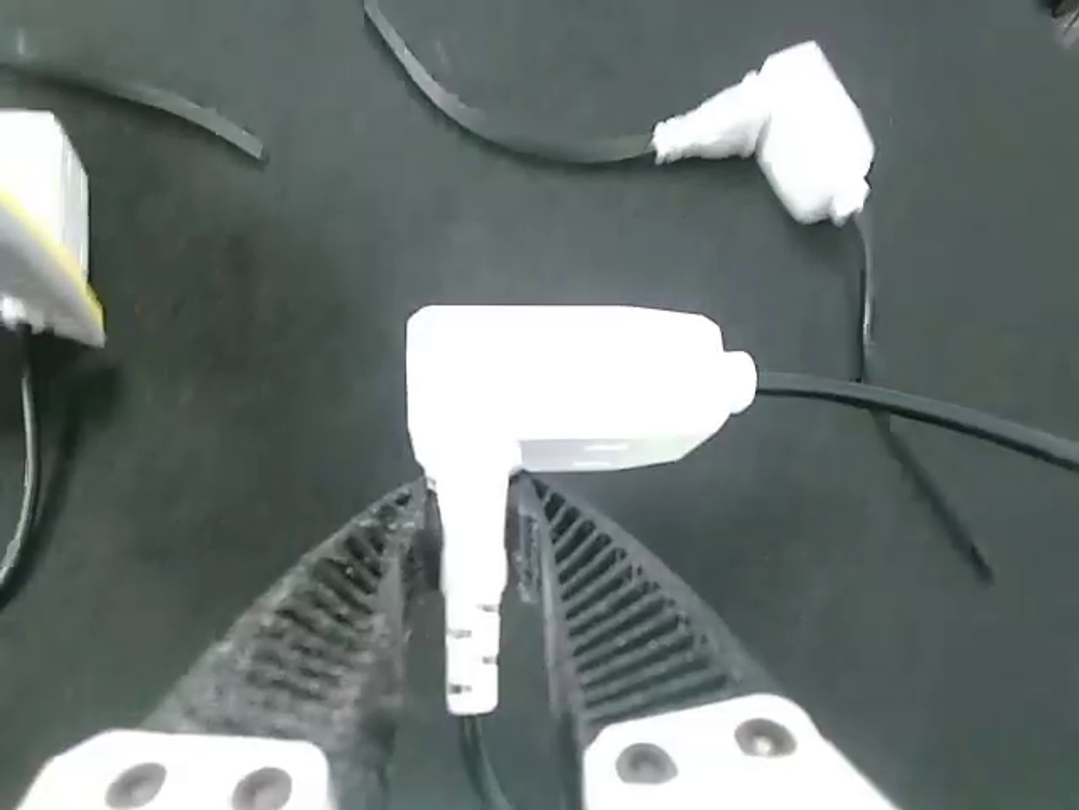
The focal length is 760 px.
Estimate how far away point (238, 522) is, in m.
0.219
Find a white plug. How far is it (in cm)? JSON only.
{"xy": [793, 113], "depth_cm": 27.2}
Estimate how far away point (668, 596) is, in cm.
10.0
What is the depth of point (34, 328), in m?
0.228
